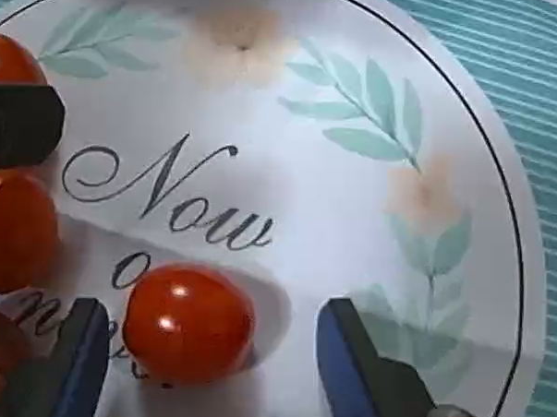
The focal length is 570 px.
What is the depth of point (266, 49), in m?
0.160
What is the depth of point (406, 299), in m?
0.127
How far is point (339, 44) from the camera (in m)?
0.157
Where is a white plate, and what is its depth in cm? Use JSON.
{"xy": [263, 124], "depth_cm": 15.0}
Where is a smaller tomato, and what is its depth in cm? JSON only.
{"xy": [191, 323], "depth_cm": 11.1}
